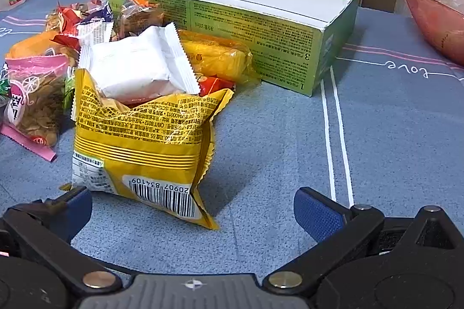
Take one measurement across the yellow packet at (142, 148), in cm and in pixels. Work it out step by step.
Real size ≈ 7.8 cm
Opposite edges: (74, 140), (212, 158)
Apparent size = √((212 - 74)² + (158 - 140)²) = 139 px
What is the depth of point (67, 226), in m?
0.100
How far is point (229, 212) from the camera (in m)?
0.188
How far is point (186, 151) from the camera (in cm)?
15.8
